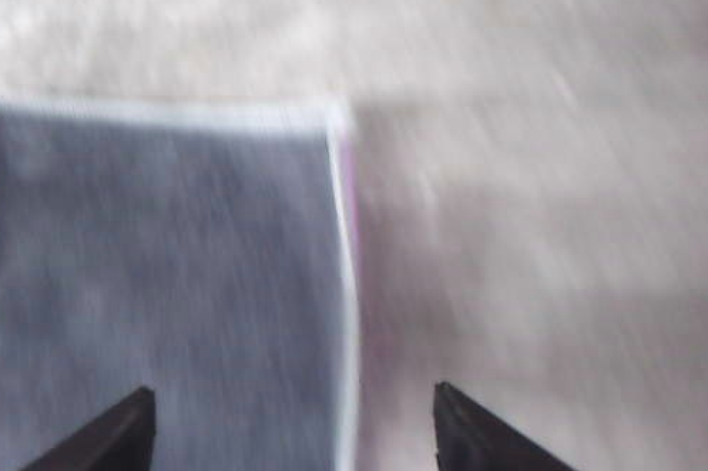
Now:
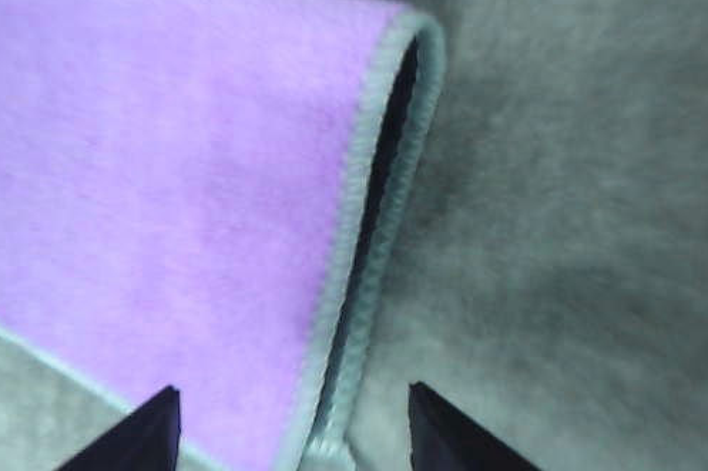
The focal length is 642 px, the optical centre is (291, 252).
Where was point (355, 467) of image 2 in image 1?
out of view
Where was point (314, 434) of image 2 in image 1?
out of view
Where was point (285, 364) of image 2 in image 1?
out of view
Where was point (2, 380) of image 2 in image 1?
out of view
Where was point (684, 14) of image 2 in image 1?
out of view
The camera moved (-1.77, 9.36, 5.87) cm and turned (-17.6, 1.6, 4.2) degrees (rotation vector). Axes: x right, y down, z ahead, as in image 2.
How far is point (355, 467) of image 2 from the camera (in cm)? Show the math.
In image 1: out of view, so can't triangulate
Depth ~ 16.2 cm
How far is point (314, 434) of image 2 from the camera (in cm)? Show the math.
In image 1: out of view, so can't triangulate
Depth ~ 16.4 cm
